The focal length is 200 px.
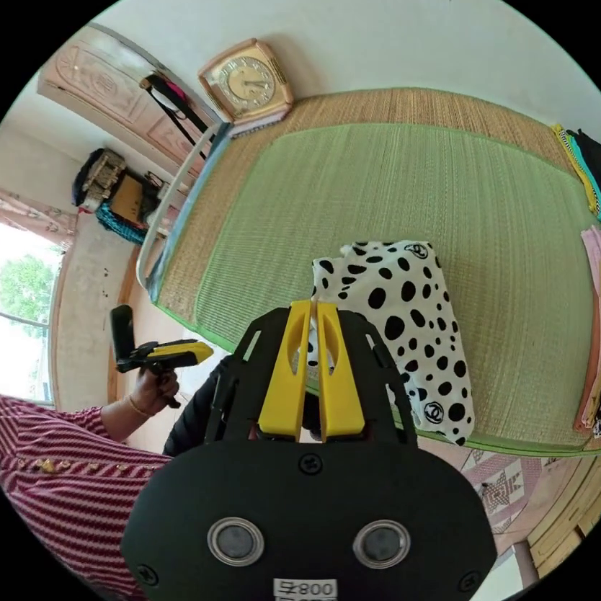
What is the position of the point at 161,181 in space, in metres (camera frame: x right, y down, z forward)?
(-1.397, -1.182, 1.561)

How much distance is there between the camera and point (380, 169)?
41.9cm

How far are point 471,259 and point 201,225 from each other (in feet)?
2.693

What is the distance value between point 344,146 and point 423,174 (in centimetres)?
24.4

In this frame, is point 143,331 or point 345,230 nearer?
point 345,230

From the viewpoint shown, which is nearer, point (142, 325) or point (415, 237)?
point (415, 237)

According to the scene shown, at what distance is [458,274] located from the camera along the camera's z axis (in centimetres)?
30.5

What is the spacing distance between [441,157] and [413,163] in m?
0.079

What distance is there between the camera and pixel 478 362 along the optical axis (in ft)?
0.835

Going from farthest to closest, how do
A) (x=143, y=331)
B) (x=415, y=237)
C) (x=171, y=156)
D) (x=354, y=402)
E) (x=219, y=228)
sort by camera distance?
(x=143, y=331)
(x=171, y=156)
(x=219, y=228)
(x=415, y=237)
(x=354, y=402)

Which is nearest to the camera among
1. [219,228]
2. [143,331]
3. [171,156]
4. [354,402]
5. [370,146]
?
[354,402]

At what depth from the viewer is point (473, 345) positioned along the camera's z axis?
0.267 m

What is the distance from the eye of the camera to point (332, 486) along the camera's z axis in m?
0.037

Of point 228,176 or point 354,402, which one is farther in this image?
point 228,176

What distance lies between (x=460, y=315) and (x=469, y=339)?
4.6 centimetres

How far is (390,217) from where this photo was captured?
387 millimetres

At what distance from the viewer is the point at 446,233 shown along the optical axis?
1.080ft

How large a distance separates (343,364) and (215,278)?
567 millimetres

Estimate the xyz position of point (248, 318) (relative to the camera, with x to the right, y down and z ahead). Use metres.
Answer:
(-0.124, 0.041, 0.473)

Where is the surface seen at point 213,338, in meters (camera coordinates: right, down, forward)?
(-0.233, 0.099, 0.511)

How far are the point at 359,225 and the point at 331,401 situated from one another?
417mm

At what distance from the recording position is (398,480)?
3.7cm

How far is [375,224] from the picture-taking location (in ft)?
1.305
